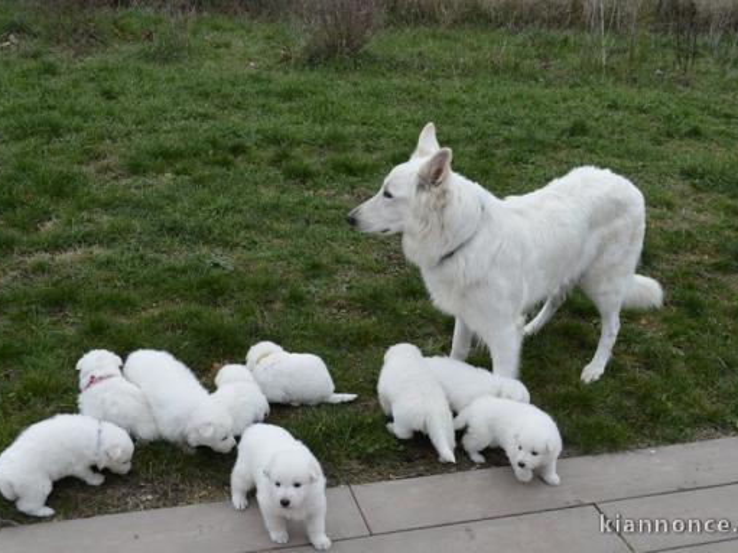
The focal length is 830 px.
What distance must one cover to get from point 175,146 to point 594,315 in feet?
14.1

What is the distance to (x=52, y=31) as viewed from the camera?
11.1m

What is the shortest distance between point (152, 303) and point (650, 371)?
3481mm

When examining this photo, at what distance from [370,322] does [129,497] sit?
2225 mm

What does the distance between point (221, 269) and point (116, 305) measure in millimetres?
886

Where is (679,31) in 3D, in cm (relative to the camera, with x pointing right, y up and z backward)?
(474, 375, -1281)

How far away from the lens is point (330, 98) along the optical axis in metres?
9.58

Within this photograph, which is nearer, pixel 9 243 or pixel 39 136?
pixel 9 243

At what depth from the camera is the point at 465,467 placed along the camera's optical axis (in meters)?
4.55

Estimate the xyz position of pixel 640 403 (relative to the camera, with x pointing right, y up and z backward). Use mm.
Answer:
(1701, -796, -5252)

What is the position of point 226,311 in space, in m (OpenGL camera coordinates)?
(-1.02, -0.25, -5.88)

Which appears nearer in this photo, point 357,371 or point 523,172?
point 357,371

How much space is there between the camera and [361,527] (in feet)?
13.2

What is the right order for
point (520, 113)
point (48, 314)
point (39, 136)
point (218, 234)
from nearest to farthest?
1. point (48, 314)
2. point (218, 234)
3. point (39, 136)
4. point (520, 113)

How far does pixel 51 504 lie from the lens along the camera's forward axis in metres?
4.09

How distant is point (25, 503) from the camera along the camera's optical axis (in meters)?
3.94

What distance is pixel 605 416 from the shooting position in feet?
16.7

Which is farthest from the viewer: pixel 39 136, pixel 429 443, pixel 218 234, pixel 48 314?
pixel 39 136

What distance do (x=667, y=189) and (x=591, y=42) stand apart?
4.74 metres

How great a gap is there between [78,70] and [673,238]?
7.06m

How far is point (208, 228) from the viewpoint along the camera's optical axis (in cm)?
684

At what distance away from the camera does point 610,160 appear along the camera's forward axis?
875 cm
